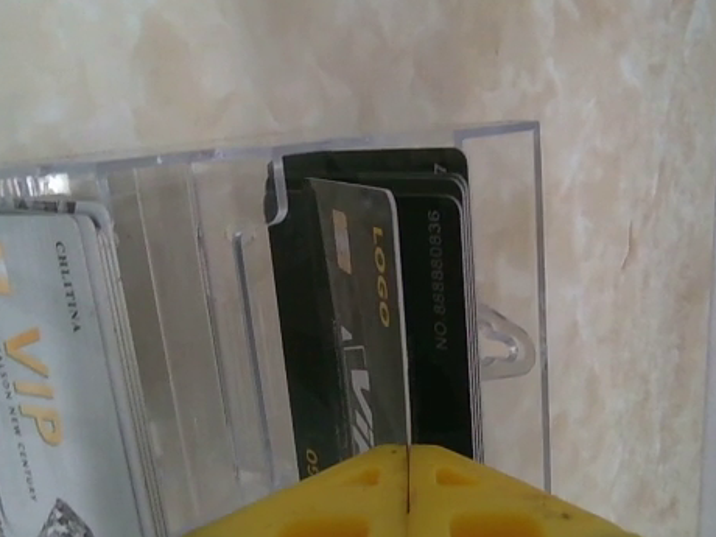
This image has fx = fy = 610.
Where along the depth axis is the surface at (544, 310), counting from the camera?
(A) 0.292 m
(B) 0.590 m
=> A
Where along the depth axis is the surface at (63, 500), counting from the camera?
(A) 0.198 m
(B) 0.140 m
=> B
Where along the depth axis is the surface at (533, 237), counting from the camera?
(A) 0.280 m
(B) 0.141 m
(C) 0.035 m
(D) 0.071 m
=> A
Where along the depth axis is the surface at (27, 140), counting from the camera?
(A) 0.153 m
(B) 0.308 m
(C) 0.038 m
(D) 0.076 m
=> A
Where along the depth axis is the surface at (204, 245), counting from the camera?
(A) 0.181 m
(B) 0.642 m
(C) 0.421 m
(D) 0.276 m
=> A
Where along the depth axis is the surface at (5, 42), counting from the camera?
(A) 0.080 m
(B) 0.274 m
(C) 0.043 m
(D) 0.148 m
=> D
